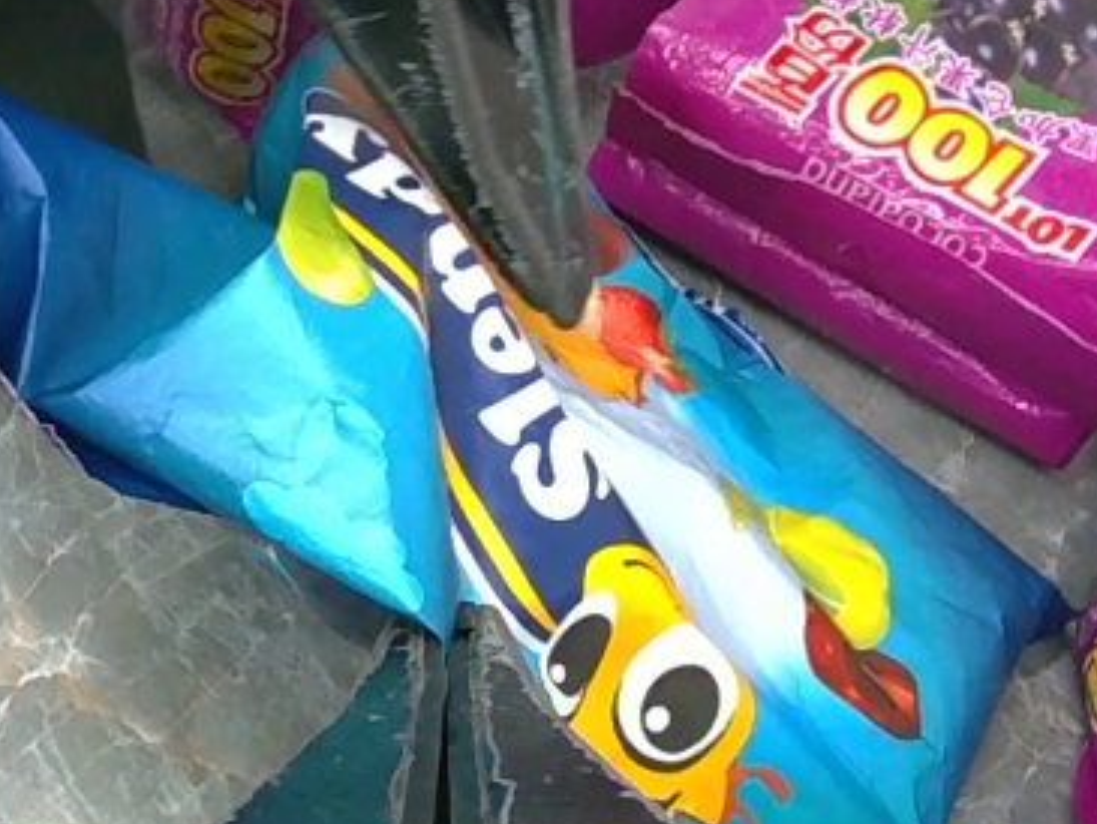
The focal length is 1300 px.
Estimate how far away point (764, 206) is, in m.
0.29
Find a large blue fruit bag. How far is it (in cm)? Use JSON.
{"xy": [232, 392], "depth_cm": 14.0}
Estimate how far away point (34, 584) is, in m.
0.24
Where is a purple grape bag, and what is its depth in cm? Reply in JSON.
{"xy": [951, 103], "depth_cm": 28.4}
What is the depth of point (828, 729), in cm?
19.3
